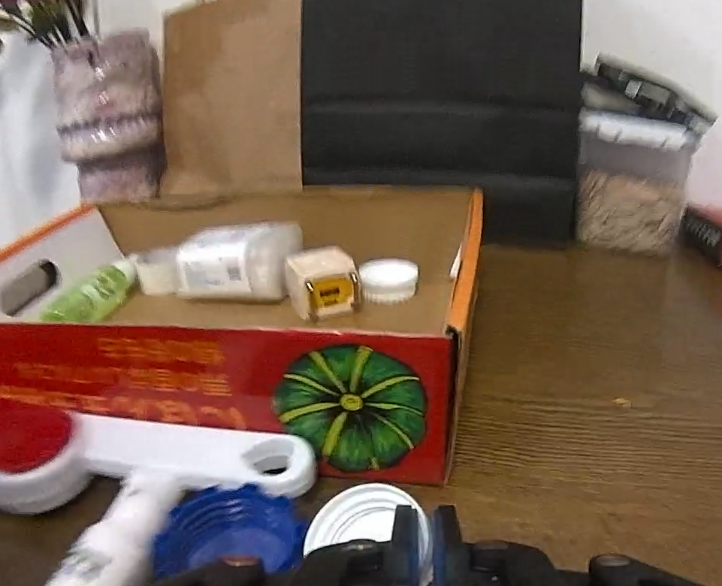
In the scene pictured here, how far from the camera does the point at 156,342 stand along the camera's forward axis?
0.21 meters

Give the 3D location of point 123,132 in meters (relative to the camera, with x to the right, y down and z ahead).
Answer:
(-0.280, -0.196, 0.600)

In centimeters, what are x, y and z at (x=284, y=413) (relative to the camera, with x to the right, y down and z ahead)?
(-3.0, 4.6, 21.3)

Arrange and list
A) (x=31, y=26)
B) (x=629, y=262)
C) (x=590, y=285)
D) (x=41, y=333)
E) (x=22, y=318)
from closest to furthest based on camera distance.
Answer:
(x=41, y=333), (x=22, y=318), (x=590, y=285), (x=629, y=262), (x=31, y=26)

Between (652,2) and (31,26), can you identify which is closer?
(652,2)

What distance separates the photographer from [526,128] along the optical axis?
0.46m

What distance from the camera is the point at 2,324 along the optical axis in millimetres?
229

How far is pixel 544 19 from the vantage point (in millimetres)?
417

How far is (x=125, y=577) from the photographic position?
15.3 centimetres

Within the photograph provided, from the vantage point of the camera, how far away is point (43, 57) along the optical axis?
0.71 meters

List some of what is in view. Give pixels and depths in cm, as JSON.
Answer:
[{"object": "spray bottle", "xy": [98, 557], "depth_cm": 15.4}]

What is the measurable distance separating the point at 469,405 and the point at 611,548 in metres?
0.11

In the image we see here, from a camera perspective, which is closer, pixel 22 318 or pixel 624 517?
pixel 624 517

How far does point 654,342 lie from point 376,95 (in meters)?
0.32

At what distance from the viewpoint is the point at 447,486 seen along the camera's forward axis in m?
0.22

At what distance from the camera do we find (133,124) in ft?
1.99

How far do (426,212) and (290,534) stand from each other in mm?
278

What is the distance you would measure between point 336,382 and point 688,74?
0.52 meters
